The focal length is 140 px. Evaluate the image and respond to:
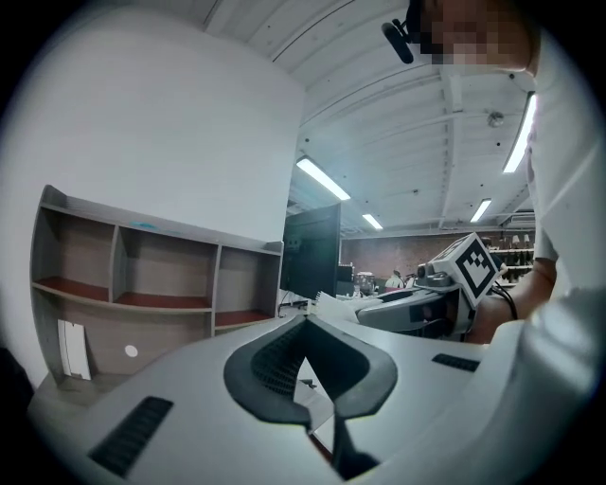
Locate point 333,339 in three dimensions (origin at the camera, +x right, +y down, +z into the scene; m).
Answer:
(0.018, 0.056, 0.073)

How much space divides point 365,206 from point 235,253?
3.679 meters

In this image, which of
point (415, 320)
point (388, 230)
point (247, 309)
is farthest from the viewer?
point (388, 230)

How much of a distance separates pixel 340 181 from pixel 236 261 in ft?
8.584

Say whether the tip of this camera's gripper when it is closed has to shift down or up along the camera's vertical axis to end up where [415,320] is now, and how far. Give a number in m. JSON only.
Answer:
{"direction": "down", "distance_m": 0.033}

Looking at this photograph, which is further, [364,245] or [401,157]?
[364,245]

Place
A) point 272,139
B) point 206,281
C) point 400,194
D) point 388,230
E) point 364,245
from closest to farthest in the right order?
point 206,281, point 272,139, point 400,194, point 388,230, point 364,245

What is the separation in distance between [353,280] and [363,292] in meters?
0.273

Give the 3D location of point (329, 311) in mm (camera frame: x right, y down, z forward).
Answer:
(28, 71, 140)

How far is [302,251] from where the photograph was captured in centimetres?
115.7

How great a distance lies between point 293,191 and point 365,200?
67.74 inches

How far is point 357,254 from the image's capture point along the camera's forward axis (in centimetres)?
512.6

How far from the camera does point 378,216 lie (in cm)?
396.9

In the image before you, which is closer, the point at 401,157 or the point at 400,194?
the point at 401,157

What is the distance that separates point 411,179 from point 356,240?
3.308 metres

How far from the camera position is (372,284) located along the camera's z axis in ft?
7.733

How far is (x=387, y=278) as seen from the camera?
4.325m

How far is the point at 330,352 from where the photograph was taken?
73 mm

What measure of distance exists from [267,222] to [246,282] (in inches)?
12.42

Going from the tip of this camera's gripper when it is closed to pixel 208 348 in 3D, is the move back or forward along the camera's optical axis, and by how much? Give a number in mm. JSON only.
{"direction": "back", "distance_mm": 55}

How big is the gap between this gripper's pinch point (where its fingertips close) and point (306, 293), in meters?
1.008

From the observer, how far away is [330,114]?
1.294 metres

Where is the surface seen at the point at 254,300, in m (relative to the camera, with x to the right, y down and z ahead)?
(-0.233, 0.274, 0.631)

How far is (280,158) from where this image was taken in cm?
78.4

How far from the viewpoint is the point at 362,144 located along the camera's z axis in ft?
5.434

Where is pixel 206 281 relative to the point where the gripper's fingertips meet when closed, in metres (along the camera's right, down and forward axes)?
(-0.387, 0.098, 0.378)

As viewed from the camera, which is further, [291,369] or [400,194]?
[400,194]
